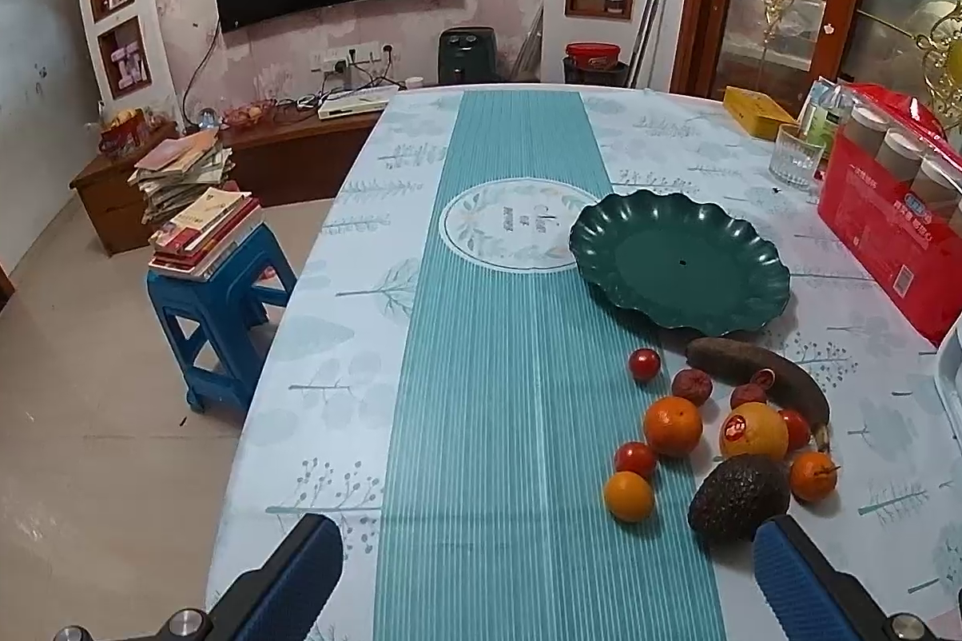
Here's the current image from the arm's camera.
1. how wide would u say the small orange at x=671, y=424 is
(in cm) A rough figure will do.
4 cm
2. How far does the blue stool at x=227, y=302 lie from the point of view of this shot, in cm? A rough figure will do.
95 cm
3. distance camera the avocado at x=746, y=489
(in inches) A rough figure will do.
11 in
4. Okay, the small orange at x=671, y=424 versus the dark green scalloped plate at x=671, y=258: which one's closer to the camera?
The small orange
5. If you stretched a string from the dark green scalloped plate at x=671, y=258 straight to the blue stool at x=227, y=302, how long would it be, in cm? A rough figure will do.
97 cm
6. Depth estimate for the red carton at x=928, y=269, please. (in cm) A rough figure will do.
44 cm
